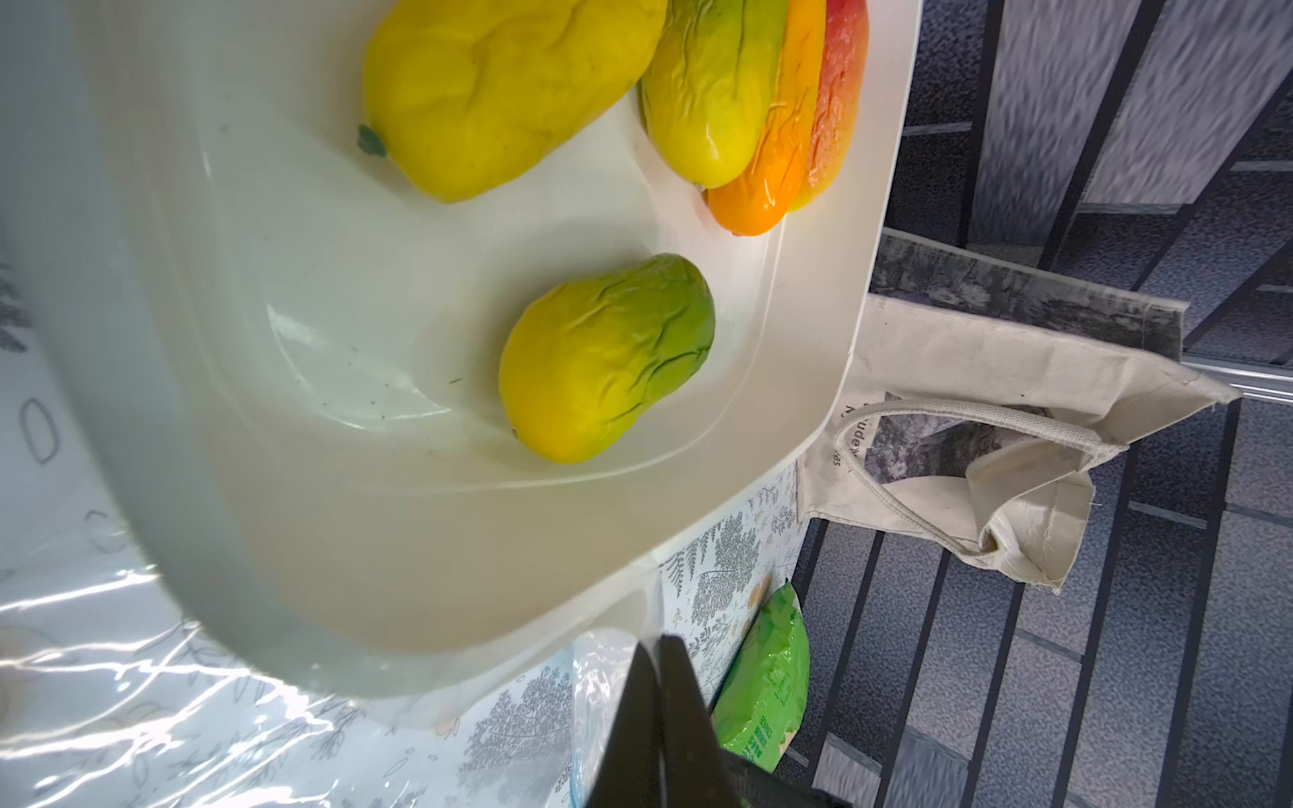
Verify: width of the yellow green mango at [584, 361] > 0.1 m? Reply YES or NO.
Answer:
NO
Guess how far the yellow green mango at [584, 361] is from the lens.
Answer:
Roughly 0.150 m from the viewpoint.
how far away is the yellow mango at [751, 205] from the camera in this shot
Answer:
It's roughly 0.238 m from the lens.
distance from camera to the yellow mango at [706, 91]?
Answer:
It's about 0.178 m away.
